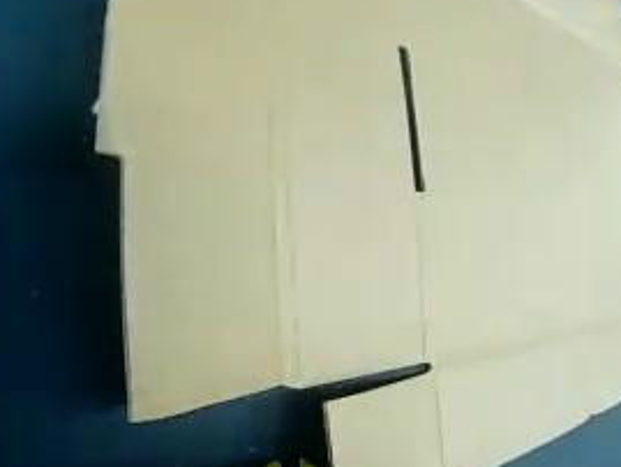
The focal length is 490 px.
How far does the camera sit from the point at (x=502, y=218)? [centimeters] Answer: 15.0 centimeters.
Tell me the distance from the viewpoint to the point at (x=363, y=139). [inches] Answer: 4.9 inches.
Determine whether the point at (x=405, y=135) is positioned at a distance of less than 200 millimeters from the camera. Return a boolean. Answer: True
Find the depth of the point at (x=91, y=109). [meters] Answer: 0.092 meters.
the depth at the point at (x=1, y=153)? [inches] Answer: 3.2 inches.
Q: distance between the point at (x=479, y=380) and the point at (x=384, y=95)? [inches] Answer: 3.4 inches.
